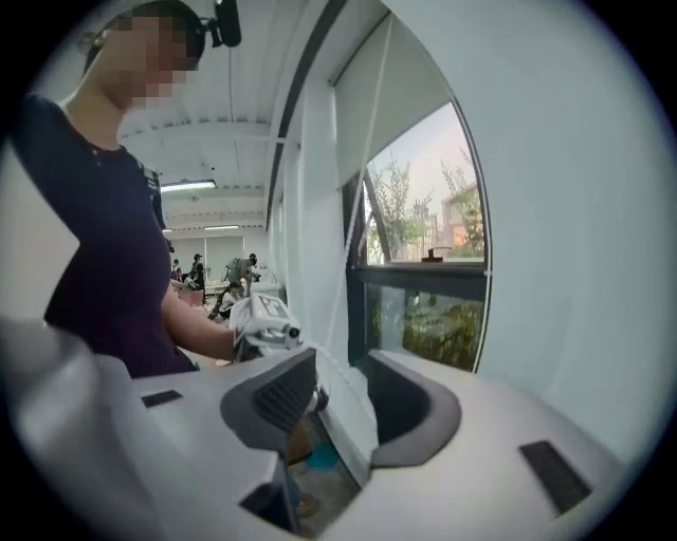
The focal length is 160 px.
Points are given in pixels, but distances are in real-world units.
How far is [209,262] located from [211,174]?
234.8 cm

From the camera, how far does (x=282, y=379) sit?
70 mm

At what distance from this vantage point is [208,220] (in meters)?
3.449

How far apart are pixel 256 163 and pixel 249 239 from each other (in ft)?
7.902

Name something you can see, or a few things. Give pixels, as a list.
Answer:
- pale blind [397, 95]

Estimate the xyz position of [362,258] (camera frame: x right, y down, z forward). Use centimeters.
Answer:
(13.2, -8.2, 94.5)

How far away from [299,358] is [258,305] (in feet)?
0.529

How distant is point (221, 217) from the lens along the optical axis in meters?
3.582

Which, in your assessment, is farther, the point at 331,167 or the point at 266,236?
the point at 266,236

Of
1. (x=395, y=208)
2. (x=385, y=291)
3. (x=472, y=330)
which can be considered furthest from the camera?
(x=385, y=291)

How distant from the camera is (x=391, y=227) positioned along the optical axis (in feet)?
2.847

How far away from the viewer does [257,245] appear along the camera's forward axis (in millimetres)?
4131

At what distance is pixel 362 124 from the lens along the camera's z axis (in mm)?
655

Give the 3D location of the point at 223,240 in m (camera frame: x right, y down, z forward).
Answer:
(-3.182, -0.868, 3.754)

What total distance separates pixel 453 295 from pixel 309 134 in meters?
1.110

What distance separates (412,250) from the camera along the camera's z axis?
2.562ft

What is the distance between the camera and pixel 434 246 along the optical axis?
0.662m

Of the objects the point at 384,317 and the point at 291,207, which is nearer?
the point at 384,317
